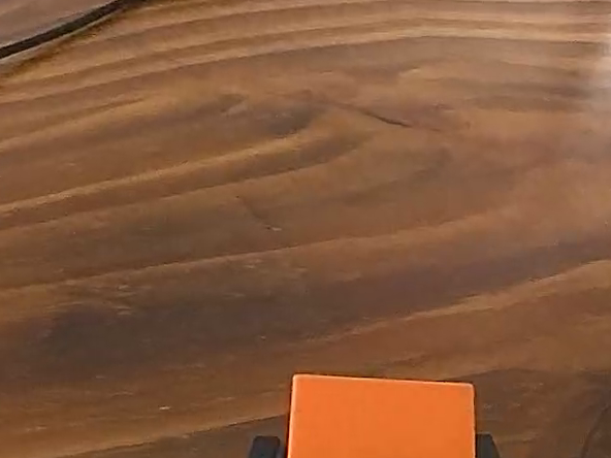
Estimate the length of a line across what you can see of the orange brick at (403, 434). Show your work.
Actual span ≈ 3.0 cm
Edges: (289, 428), (473, 438)
Apparent span = √((473 − 289)² + (438 − 428)²) = 184 px
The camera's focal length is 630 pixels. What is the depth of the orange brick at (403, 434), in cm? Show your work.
Distance from the camera = focal length × actual span / apparent span = 630 × 3.0 / 184 = 10.3 cm
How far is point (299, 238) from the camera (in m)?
0.158
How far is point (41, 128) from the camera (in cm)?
16.7
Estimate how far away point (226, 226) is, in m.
0.158
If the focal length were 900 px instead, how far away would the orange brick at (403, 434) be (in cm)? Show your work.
Distance from the camera = focal length × actual span / apparent span = 900 × 3.0 / 184 = 14.7 cm
